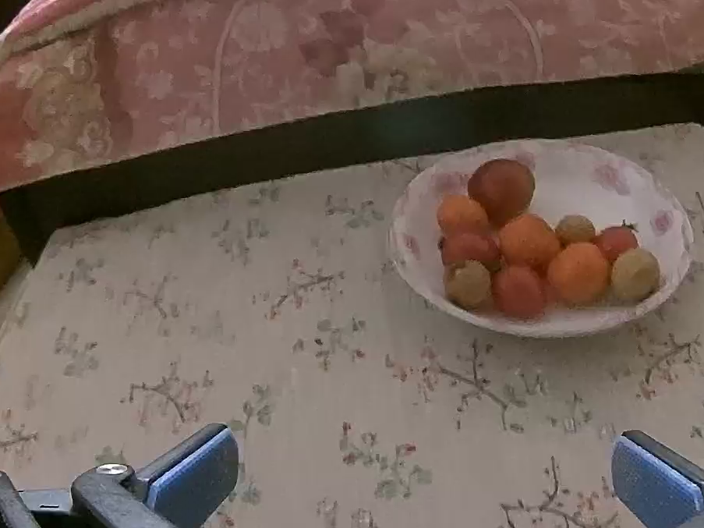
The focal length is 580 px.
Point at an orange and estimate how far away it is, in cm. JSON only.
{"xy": [579, 271], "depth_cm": 30.8}
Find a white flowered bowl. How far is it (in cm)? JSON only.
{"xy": [588, 180], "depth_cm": 39.2}
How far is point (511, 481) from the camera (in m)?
0.26
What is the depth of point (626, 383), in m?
0.29
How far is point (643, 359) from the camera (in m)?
0.30
